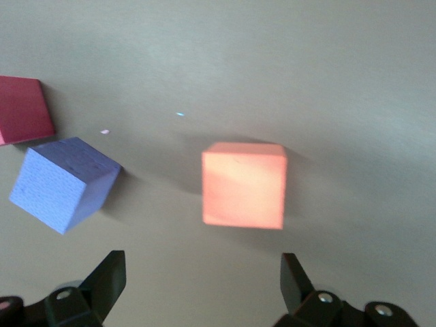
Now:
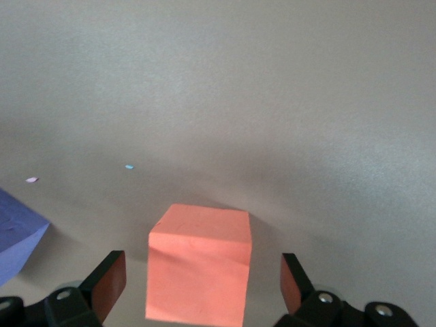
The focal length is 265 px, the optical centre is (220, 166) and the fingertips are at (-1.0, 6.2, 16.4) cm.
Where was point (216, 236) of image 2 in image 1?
[256, 153]
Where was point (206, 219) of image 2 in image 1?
[247, 147]
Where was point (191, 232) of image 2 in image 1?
[235, 151]
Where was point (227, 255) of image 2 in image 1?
[266, 166]
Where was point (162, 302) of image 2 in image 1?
[216, 210]
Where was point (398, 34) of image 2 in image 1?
out of view
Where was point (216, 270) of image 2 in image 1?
[258, 180]
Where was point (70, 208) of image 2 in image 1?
[136, 152]
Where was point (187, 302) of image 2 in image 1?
[236, 209]
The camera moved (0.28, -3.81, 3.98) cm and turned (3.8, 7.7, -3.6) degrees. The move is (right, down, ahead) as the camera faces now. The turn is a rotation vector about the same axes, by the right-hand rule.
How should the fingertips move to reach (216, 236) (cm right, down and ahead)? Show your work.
Match in image 1: (256, 153)
Lens distortion: small
Corrected for the turn = (256, 153) rotated by (-3.8, -7.7, 3.6) degrees = (220, 172)
Shift in y = 172 - 236 = -64 px
Pixels from centre = 172 - 166 = 6 px
Depth = (focal length * move down - pixels from centre * move ahead) / shift = (265 * (-3.81) - 6 * 3.98) / (-64) = (-1009.65 - 23.88) / (-64) = -1033.53 / (-64) = 16.1 cm
Right of the camera = (x - centre x) * depth / focal length = (216 - 220) * 16.1 / 265 = -0.2 cm
Down from the camera = (y - centre y) * depth / focal length = (236 - 166) * 16.1 / 265 = 4.3 cm
From the fingertips = (right, down, depth) - fingertips = (-0.2, 4.3, 16.1) - (-1.0, 6.2, 16.4) = (0.8, -1.9, -0.3) cm
Between the fingers? no
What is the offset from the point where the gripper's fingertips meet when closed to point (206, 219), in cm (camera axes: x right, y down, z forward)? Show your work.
Match in image 1: (247, 147)
Lens distortion: small
Corrected for the turn = (247, 147) rotated by (-3.8, -7.7, 3.6) degrees = (212, 165)
Shift in y = 165 - 219 = -54 px
Pixels from centre = 165 - 166 = -1 px
Depth = (focal length * move down - pixels from centre * move ahead) / shift = (265 * (-3.81) - (-1) * 3.98) / (-54) = (-1009.65 - (-3.98)) / (-54) = -1005.67 / (-54) = 18.6 cm
Right of the camera = (x - centre x) * depth / focal length = (206 - 220) * 18.6 / 265 = -1.0 cm
Down from the camera = (y - centre y) * depth / focal length = (219 - 166) * 18.6 / 265 = 3.7 cm
From the fingertips = (right, down, depth) - fingertips = (-1.0, 3.7, 18.6) - (-1.0, 6.2, 16.4) = (0.0, -2.5, 2.2) cm
Between the fingers? no
